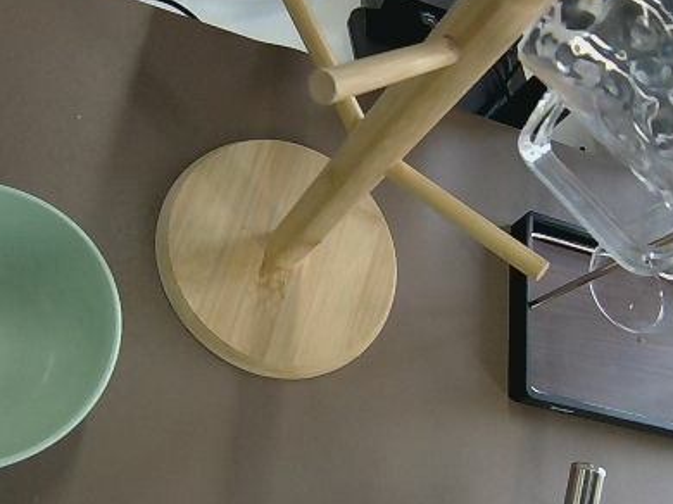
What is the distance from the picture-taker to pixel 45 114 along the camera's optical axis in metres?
0.457

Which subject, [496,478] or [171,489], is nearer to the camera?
[171,489]

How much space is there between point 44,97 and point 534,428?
36.2cm

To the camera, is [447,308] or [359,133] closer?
[359,133]

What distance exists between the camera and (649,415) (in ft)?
1.778

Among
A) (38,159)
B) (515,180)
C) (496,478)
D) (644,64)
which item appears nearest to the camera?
(644,64)

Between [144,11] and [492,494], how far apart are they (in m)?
0.371

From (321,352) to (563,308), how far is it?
7.28 inches

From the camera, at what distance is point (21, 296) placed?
39.4cm

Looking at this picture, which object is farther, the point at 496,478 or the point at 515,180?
the point at 515,180

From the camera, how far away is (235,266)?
45.7 centimetres

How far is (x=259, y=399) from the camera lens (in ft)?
1.456

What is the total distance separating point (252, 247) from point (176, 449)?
0.123m

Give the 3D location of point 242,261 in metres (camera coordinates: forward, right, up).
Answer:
(0.460, -0.055, -0.006)

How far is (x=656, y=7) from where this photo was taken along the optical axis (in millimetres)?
231

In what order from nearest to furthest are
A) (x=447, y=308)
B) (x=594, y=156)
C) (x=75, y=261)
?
(x=75, y=261)
(x=447, y=308)
(x=594, y=156)

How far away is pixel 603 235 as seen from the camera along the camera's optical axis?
27.9cm

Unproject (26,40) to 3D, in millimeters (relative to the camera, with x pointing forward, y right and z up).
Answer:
(470, -183, 125)

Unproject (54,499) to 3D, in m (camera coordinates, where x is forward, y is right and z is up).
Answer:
(0.383, -0.139, -0.122)

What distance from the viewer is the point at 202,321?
0.437 meters

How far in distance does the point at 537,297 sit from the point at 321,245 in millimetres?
155

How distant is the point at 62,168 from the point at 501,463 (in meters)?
0.314

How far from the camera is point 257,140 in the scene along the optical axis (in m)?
0.495
